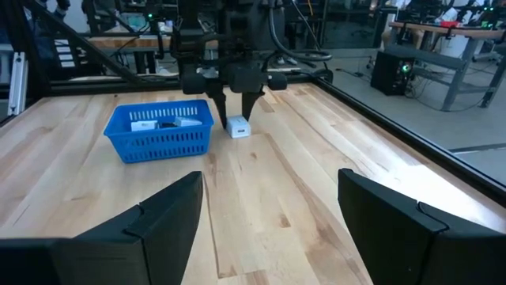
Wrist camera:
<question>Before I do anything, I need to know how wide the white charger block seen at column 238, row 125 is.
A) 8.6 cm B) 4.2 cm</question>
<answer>B)</answer>
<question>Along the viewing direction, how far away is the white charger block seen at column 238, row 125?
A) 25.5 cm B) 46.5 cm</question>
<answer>B)</answer>
